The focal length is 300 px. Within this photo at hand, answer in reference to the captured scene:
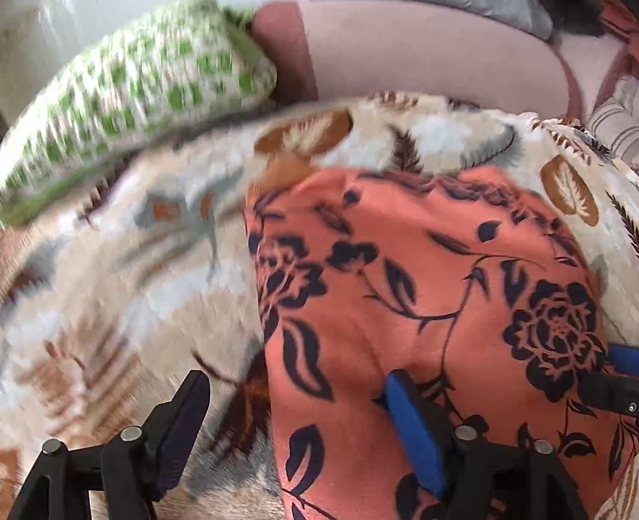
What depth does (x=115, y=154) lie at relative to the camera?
327 millimetres

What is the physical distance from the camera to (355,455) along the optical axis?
0.087m

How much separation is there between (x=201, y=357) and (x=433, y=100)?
0.515 metres

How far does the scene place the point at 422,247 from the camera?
155 millimetres

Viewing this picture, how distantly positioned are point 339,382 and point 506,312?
0.299 ft

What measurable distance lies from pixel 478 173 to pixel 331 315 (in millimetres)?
194

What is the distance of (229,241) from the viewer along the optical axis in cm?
23.3

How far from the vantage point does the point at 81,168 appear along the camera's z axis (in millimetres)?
307

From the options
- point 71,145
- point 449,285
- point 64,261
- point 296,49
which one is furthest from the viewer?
point 296,49

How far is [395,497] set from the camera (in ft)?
0.245

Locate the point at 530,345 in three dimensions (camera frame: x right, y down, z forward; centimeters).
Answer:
(10.4, 3.7, 11.2)

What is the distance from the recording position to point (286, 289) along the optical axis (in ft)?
0.462

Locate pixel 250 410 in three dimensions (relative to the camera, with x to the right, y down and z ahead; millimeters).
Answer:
(-37, 83, 145)

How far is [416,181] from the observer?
7.56 inches

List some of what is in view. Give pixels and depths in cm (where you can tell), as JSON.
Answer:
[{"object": "striped cushion", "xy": [635, 130]}, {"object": "leaf-patterned blanket", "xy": [102, 303], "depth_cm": 19.7}]

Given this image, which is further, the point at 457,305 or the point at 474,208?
the point at 474,208

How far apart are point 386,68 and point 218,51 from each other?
11.31 inches

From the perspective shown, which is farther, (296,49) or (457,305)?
(296,49)
